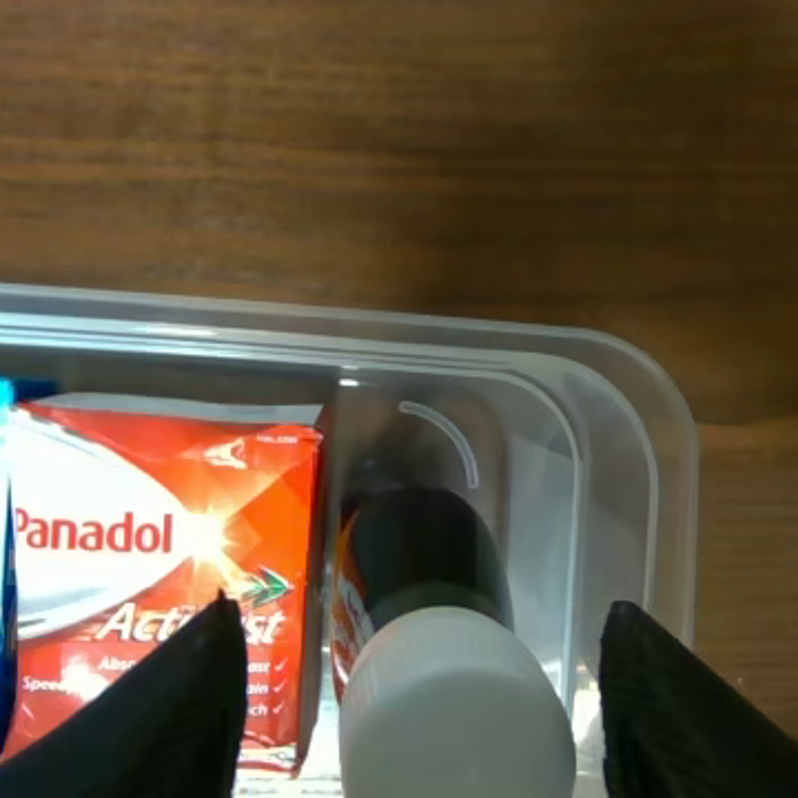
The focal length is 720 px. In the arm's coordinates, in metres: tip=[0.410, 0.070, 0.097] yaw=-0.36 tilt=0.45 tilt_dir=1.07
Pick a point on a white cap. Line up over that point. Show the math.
White cap: at (457, 732)
Where the gripper would land: (421, 659)
Gap right in the picture ≈ 0.002 m
Gap up in the picture ≈ 0.002 m
Picture right, in the arm's axes = (cos(yaw), sin(yaw)) = (cos(-0.36), sin(-0.36)) = (0.936, -0.352)
Picture up, in the arm's axes = (-sin(yaw), cos(yaw)) = (0.352, 0.936)
Move = gap right * picture right + gap up * picture up = 0.002 * (0.936, -0.352) + 0.002 * (0.352, 0.936) = (0.003, 0.001) m
New position = tip + move = (0.410, 0.070) + (0.003, 0.001) = (0.413, 0.071) m
Distance to move = sqrt(0.003^2 + 0.001^2) = 0.003 m
Lined up before moving (within 0.02 m)? 0.003 < 0.02, so yes
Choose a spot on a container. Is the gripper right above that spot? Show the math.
Container: at (382, 362)
Where the gripper would land: (421, 659)
Gap right in the picture ≈ -0.005 m
Gap up in the picture ≈ 0.045 m
Picture right, in the arm's axes = (cos(yaw), sin(yaw)) = (cos(-0.36), sin(-0.36)) = (0.936, -0.352)
Picture up, in the arm's axes = (-sin(yaw), cos(yaw)) = (0.352, 0.936)
Move = gap right * picture right + gap up * picture up = -0.005 * (0.936, -0.352) + 0.045 * (0.352, 0.936) = (0.011, 0.044) m
New position = tip + move = (0.410, 0.070) + (0.011, 0.044) = (0.421, 0.114) m
Distance to move = sqrt(0.011^2 + 0.044^2) = 0.045 m
Lined up (within 0.02 m)? 0.045 >= 0.02, so no
